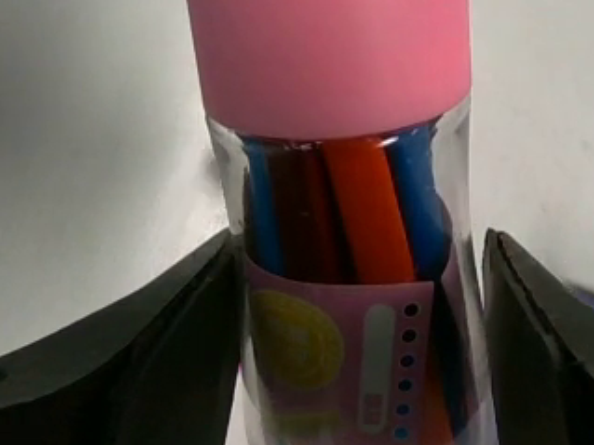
Q: How far back from point <341, 168> is point <179, 244> along the optical axis?
A. 34.0cm
B. 21.9cm
C. 14.1cm
D. 9.1cm
A: B.
Q: How distant is point <179, 244> from point <228, 127>?
A. 21.9cm
B. 2.7cm
C. 10.9cm
D. 5.4cm
A: A.
Q: How far from the camera would you say point <261, 235> is?
A. 20.5cm
B. 11.9cm
A: B.
Q: Give me the range from the camera to point <259, 274>.
A. 12.3cm
B. 7.9cm
A: A.
Q: Find the distance between point <451, 345> and the camera.
A. 12.2cm
B. 7.2cm
A: A.
